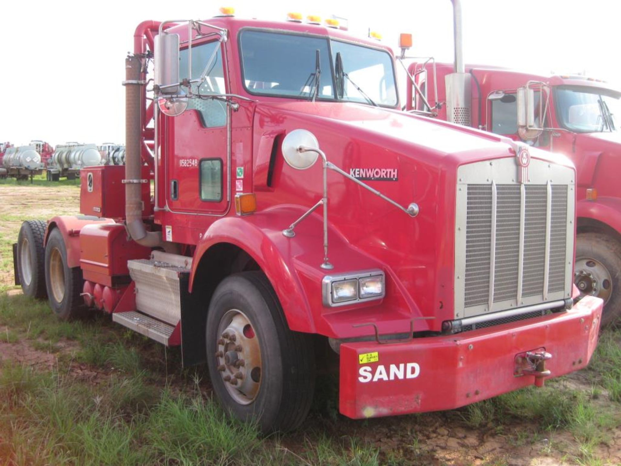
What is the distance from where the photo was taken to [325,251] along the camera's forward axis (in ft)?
10.8

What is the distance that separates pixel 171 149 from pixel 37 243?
10.0 feet

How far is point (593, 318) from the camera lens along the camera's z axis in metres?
3.88

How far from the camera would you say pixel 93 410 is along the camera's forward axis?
3.90 m

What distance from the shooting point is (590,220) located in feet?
20.6

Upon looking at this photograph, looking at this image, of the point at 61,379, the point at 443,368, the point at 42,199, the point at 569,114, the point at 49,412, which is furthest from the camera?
the point at 42,199

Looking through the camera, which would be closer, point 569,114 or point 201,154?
point 201,154

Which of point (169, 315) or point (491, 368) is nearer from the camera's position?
point (491, 368)

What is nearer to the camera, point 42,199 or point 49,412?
point 49,412

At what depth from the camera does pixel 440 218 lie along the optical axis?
3197 millimetres

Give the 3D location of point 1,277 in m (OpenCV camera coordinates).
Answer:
(-4.43, 0.63, 8.98)

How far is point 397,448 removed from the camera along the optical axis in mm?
3619

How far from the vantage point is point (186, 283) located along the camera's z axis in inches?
173

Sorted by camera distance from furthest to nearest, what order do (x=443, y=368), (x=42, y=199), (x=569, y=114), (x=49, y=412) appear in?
(x=42, y=199)
(x=569, y=114)
(x=49, y=412)
(x=443, y=368)

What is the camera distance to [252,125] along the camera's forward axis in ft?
13.9

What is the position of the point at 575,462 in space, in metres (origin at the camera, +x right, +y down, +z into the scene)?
(1.46, 1.26, 3.45)

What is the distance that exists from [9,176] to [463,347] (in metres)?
42.7

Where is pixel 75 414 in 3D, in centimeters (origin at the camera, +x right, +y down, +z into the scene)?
(-140, 108, 374)

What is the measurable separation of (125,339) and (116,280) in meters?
0.57

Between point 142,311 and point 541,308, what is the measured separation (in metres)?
3.25

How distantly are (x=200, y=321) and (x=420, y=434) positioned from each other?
1.66 m

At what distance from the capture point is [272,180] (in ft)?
13.5

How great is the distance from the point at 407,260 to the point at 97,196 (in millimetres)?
3675
